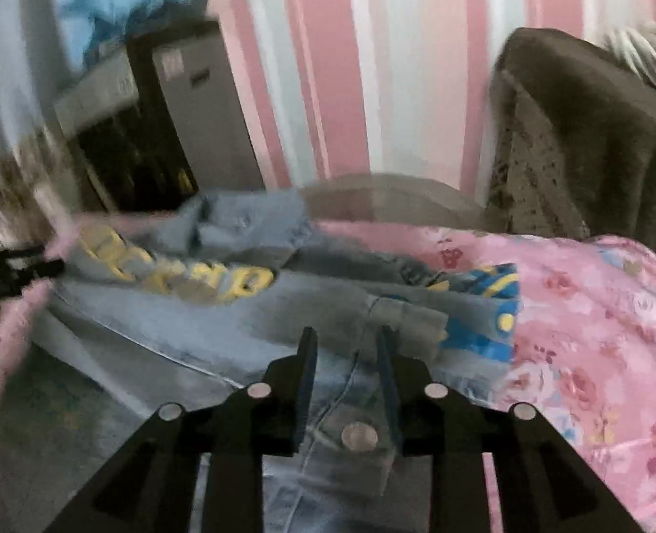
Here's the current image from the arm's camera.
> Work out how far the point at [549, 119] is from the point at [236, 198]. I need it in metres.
roughly 0.442 m
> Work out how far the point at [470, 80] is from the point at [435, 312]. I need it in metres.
roughly 0.614 m
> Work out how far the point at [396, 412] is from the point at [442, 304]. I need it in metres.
roughly 0.087 m
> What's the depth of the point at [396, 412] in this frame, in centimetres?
roughly 7.4 cm
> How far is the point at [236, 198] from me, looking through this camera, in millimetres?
roughly 349 mm
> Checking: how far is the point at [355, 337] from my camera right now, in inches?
roughly 6.0 in
